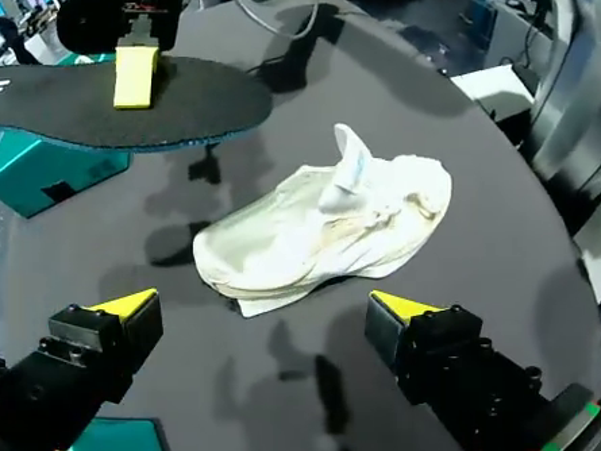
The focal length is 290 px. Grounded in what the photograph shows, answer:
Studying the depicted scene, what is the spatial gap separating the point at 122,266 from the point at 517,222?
551mm

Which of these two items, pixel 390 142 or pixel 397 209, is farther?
pixel 390 142

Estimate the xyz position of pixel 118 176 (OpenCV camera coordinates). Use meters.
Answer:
(-0.310, -0.077, 0.412)

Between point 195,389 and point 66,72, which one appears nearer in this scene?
point 66,72

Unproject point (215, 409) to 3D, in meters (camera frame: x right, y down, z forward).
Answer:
(-0.087, 0.209, 0.260)

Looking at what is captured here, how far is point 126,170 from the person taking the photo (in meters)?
0.415

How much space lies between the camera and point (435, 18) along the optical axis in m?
1.929

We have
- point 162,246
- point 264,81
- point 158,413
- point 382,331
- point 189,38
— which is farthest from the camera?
point 189,38

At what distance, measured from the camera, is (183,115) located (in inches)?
5.45

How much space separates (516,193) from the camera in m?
0.328

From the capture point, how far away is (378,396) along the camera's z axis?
0.837ft

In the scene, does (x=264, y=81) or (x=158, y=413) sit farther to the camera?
(x=264, y=81)

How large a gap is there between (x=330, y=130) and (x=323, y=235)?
0.769 ft

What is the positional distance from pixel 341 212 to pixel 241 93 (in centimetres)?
11.5

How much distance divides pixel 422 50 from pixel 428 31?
400mm

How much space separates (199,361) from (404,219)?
0.270 metres

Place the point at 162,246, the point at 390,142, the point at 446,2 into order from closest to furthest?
the point at 162,246, the point at 390,142, the point at 446,2

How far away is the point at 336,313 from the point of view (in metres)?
0.298

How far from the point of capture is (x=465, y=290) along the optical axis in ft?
0.949

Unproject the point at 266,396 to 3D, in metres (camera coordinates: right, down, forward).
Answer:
(-0.031, 0.185, 0.266)

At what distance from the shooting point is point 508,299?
10.83 inches

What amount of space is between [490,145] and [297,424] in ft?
1.513

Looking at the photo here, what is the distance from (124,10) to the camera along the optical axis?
0.430 ft
